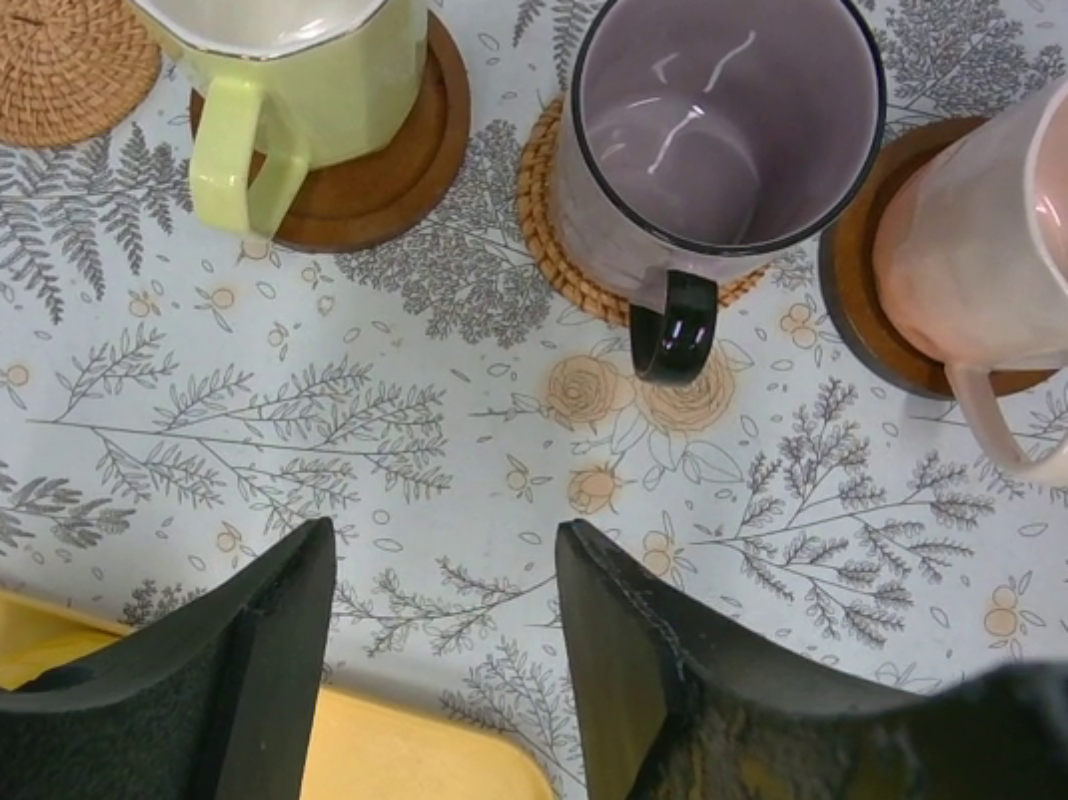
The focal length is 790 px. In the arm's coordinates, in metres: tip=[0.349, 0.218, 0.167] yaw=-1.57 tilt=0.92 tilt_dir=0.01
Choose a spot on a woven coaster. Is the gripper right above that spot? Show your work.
Woven coaster: pixel (38, 54)
Going straight down, the gripper lands at: (455, 509)
Offset right in the picture ≈ -0.165 m
Offset up in the picture ≈ 0.182 m
Picture right, in the arm's axes = (cos(yaw), sin(yaw)) = (cos(-1.57), sin(-1.57)) = (0.001, -1.000)
Picture up, in the arm's axes = (-sin(yaw), cos(yaw)) = (1.000, 0.001)
Move = offset right × picture right + offset up × picture up = -0.165 × (0.001, -1.000) + 0.182 × (1.000, 0.001) = (0.182, 0.165) m
Goal = tip + move = (0.349, 0.218) + (0.182, 0.165) = (0.531, 0.383) m
Distance to move = √(0.182² + 0.165²) = 0.246 m
Lined up (within 0.02 m)? 0.246 ≥ 0.02, so no
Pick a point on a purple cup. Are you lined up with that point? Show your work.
Purple cup: pixel (723, 124)
Going straight down, the gripper lands at: (455, 509)
Offset right in the picture ≈ 0.102 m
Offset up in the picture ≈ 0.146 m
Picture right, in the arm's axes = (cos(yaw), sin(yaw)) = (cos(-1.57), sin(-1.57)) = (0.001, -1.000)
Picture up, in the arm's axes = (-sin(yaw), cos(yaw)) = (1.000, 0.001)
Move = offset right × picture right + offset up × picture up = 0.102 × (0.001, -1.000) + 0.146 × (1.000, 0.001) = (0.146, -0.102) m
Goal = tip + move = (0.349, 0.218) + (0.146, -0.102) = (0.495, 0.116) m
Distance to move = √(0.146² + (-0.102)²) = 0.178 m
Lined up (within 0.02 m)? 0.178 ≥ 0.02, so no
